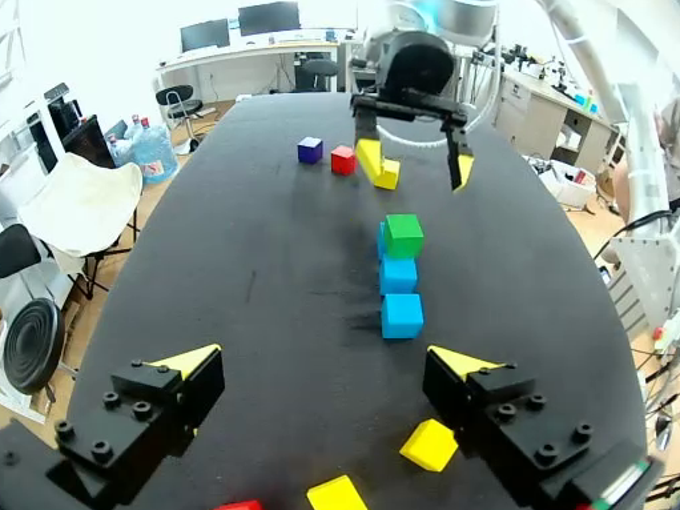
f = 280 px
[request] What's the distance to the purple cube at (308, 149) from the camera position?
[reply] 41.0 cm from the camera.
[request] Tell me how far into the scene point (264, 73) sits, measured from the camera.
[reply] 260.6 cm.
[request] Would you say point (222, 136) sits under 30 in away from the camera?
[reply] yep
